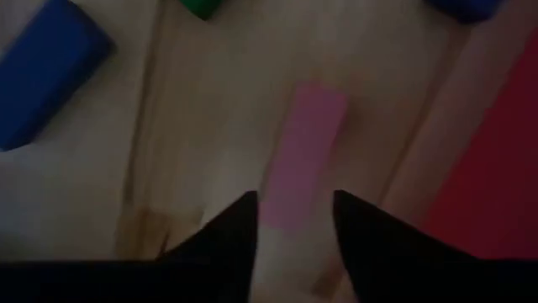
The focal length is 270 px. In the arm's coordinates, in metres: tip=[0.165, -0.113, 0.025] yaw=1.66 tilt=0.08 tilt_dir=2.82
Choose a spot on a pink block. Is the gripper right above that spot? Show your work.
Pink block: pixel (304, 151)
Where the gripper would land: (290, 178)
Gap right in the image ≈ 0.006 m
Gap up in the image ≈ 0.014 m
Image right, in the arm's axes = (cos(yaw), sin(yaw)) = (cos(1.66), sin(1.66)) = (-0.089, 0.996)
Image up, in the arm's axes = (-sin(yaw), cos(yaw)) = (-0.996, -0.089)
Move = gap right × image right + gap up × image up = 0.006 × (-0.089, 0.996) + 0.014 × (-0.996, -0.089) = (-0.014, 0.005) m
Target = tip + move = (0.165, -0.113) + (-0.014, 0.005) = (0.151, -0.108) m
Distance to move = √((-0.014)² + 0.005²) = 0.015 m
Lined up (within 0.02 m)? 0.015 < 0.02, so yes
